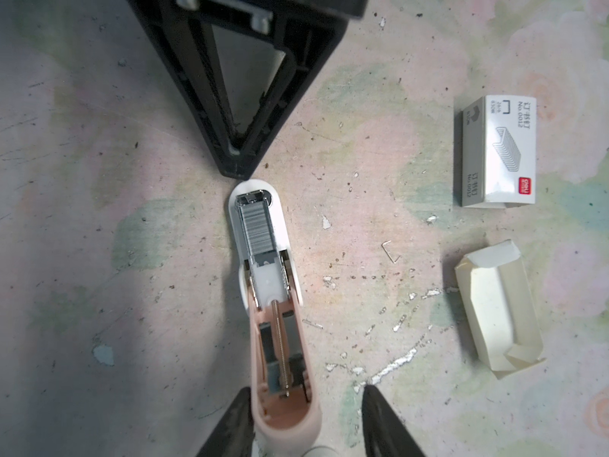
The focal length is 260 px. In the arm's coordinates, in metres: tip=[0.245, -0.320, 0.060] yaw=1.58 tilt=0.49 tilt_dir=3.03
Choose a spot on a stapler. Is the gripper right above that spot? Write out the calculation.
Stapler: at (263, 285)
Spot straight below the gripper: (304, 396)
Gap right in the image ≈ -0.018 m
Gap up in the image ≈ 0.035 m
Image right, in the arm's axes = (cos(yaw), sin(yaw)) = (cos(1.58), sin(1.58)) = (-0.009, 1.000)
Image up, in the arm's axes = (-sin(yaw), cos(yaw)) = (-1.000, -0.009)
Move = gap right × image right + gap up × image up = -0.018 × (-0.009, 1.000) + 0.035 × (-1.000, -0.009) = (-0.035, -0.018) m
New position = tip + move = (0.245, -0.320) + (-0.035, -0.018) = (0.210, -0.338) m
Length of the move = √((-0.035)² + (-0.018)²) = 0.039 m
Lined up (within 0.02 m)? 0.039 ≥ 0.02, so no
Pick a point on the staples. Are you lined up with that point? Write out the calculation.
Staples: at (258, 227)
Spot straight below the gripper: (304, 396)
Gap right in the image ≈ -0.020 m
Gap up in the image ≈ 0.061 m
Image right, in the arm's axes = (cos(yaw), sin(yaw)) = (cos(1.58), sin(1.58)) = (-0.009, 1.000)
Image up, in the arm's axes = (-sin(yaw), cos(yaw)) = (-1.000, -0.009)
Move = gap right × image right + gap up × image up = -0.020 × (-0.009, 1.000) + 0.061 × (-1.000, -0.009) = (-0.061, -0.021) m
New position = tip + move = (0.245, -0.320) + (-0.061, -0.021) = (0.184, -0.341) m
Length of the move = √((-0.061)² + (-0.021)²) = 0.065 m
Lined up (within 0.02 m)? 0.065 ≥ 0.02, so no
